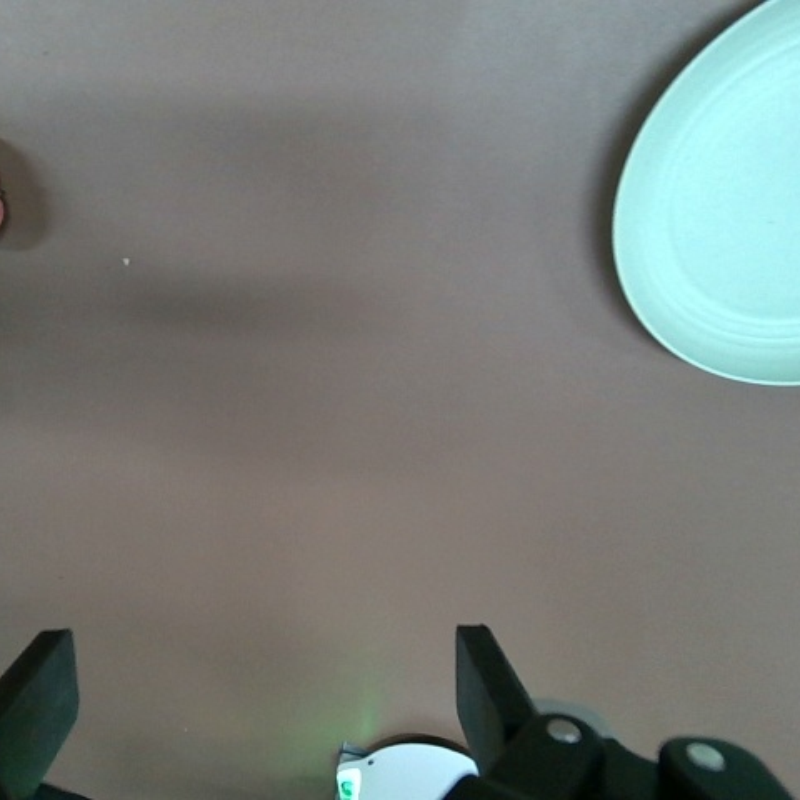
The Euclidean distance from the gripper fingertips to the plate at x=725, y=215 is 37.7 cm.
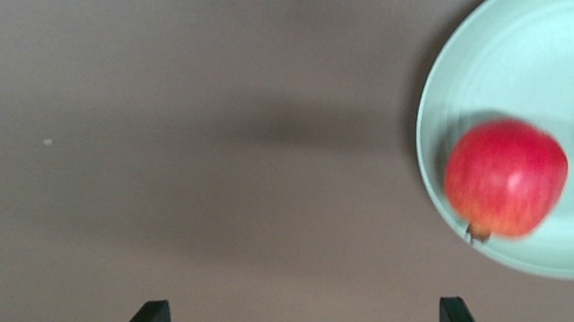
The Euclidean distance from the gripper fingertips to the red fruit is 16.5 cm.
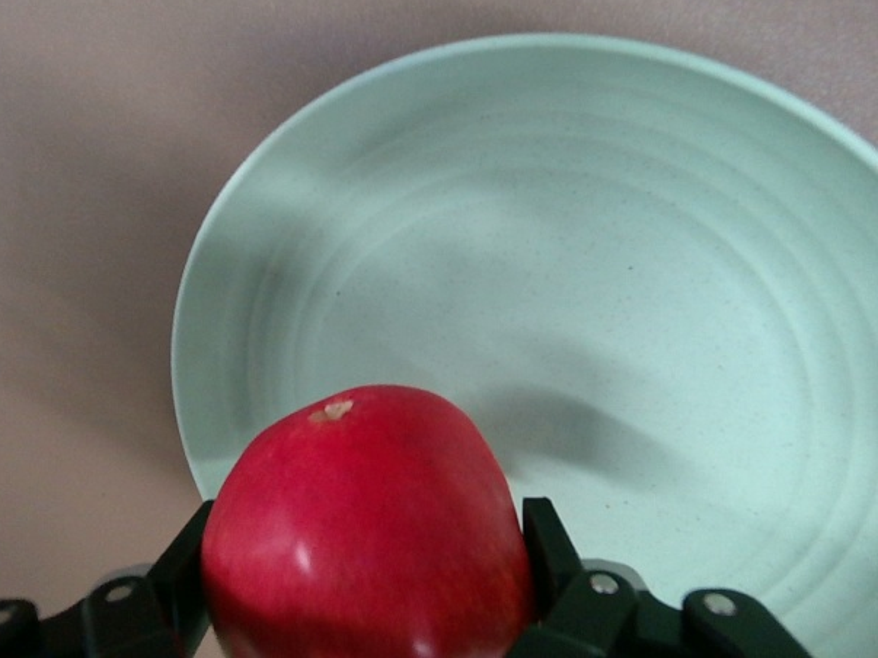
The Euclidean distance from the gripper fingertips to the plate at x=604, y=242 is 10.1 cm.
